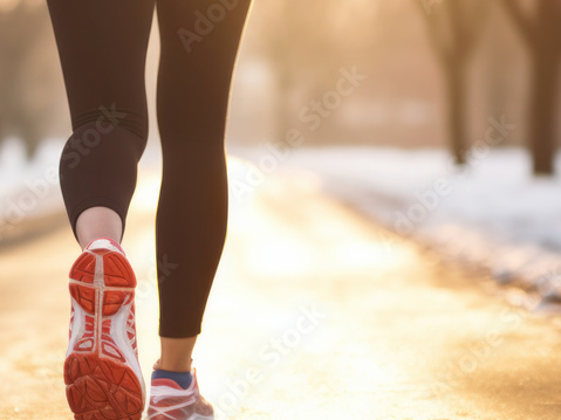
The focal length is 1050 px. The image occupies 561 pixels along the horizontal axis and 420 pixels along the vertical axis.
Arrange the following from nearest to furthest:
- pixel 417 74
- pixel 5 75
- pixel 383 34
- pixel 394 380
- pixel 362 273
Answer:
pixel 394 380 → pixel 362 273 → pixel 5 75 → pixel 383 34 → pixel 417 74

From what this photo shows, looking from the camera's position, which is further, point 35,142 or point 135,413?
point 35,142

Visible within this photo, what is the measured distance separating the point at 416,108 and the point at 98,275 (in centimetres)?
5710

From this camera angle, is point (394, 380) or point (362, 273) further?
point (362, 273)

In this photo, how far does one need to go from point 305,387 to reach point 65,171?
128 centimetres

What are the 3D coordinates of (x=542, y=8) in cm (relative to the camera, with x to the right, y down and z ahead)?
(412, -319, 1698)

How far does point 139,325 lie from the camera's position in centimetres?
480

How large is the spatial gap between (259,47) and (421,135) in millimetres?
11186

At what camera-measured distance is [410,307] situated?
5413 millimetres

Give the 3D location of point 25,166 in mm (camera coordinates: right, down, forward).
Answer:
(-8038, -1356, 32346)

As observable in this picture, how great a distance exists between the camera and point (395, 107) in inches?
2315

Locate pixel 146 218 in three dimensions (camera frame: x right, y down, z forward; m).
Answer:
(-1.66, 0.10, 12.92)

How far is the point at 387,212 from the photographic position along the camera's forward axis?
13984 mm

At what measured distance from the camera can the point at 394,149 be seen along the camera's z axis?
54.8 meters

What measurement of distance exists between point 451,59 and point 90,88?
817 inches

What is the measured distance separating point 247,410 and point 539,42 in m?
15.2

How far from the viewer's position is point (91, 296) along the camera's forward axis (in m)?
2.23

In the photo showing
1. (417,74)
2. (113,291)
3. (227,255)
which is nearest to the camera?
(113,291)

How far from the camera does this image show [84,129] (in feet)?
8.10

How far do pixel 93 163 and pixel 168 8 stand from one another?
17.6 inches

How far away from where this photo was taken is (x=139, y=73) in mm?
2510

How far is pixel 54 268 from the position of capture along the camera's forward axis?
24.1 feet

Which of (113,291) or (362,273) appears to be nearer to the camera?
(113,291)
